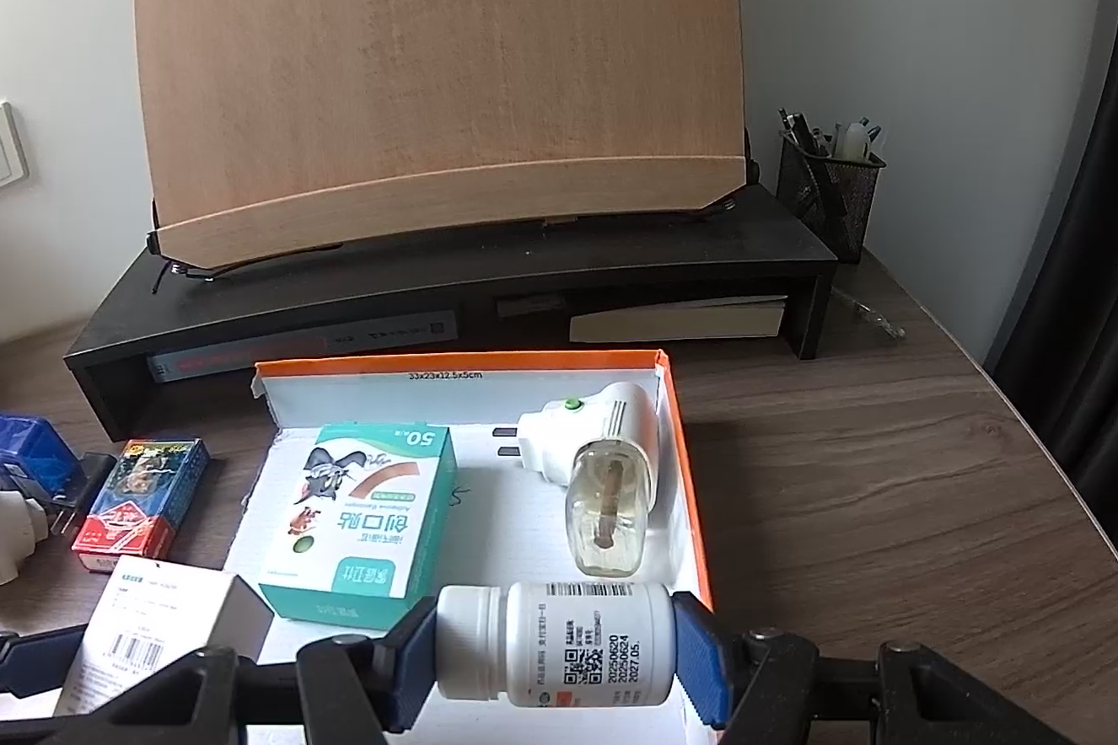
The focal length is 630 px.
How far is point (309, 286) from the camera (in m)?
0.336
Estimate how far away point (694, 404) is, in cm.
36.5
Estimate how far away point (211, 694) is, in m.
0.074
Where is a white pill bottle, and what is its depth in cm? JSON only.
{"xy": [550, 645], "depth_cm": 12.5}
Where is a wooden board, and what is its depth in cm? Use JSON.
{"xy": [335, 29], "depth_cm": 29.5}
